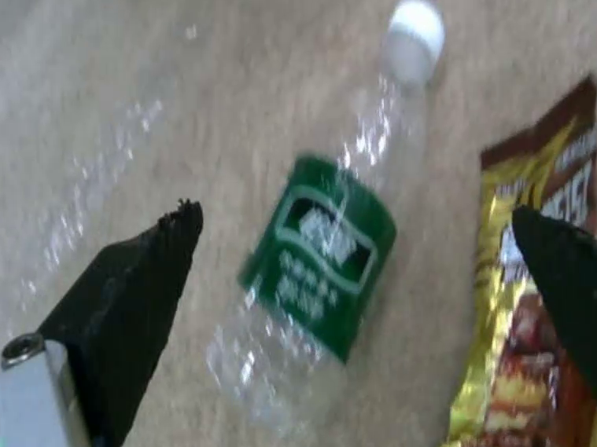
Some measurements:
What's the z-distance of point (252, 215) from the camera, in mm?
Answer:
About 259 millimetres.
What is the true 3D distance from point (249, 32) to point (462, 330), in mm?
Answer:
Roughly 222 millimetres.
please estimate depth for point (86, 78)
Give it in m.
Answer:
Maybe 0.349 metres.
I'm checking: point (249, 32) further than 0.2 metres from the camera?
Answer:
yes
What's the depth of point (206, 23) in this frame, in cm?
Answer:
Maybe 31.6 centimetres.
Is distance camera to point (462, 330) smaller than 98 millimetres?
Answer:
no
